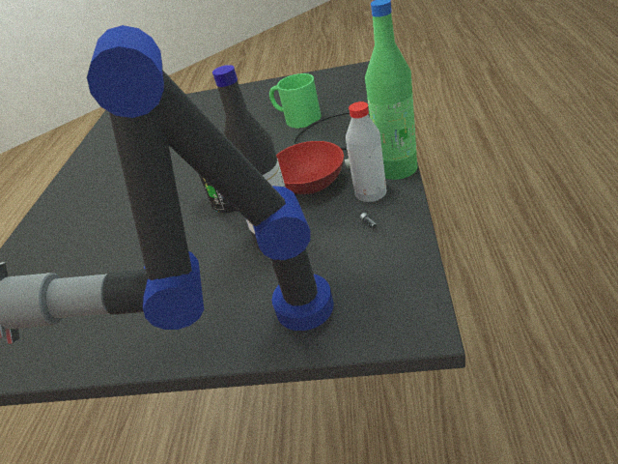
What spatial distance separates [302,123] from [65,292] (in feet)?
2.336

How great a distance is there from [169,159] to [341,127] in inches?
26.02

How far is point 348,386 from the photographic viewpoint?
1.509m

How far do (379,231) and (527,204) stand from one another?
4.571 feet

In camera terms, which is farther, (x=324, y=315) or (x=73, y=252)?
(x=73, y=252)

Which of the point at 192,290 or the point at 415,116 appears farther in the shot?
the point at 415,116

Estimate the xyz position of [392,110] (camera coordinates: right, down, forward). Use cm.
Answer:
(13.9, -20.1, 82.0)

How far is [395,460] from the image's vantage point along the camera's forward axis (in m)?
1.311

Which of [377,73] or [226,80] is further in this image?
[377,73]

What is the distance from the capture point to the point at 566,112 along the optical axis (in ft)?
7.938

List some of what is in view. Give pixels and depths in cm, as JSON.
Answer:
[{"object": "mug", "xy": [297, 101], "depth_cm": 109.3}, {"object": "bowl", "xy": [310, 165], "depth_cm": 98.1}, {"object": "bottle", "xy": [365, 155], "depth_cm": 81.1}]

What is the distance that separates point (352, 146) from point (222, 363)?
39.7 centimetres

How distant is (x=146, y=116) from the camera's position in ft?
1.510

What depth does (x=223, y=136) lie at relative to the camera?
52.1 cm

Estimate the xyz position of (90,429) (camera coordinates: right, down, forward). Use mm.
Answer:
(-697, 629, 1572)

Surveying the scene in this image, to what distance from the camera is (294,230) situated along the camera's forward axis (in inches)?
22.74

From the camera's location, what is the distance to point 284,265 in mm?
622

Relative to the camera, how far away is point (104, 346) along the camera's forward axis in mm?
733
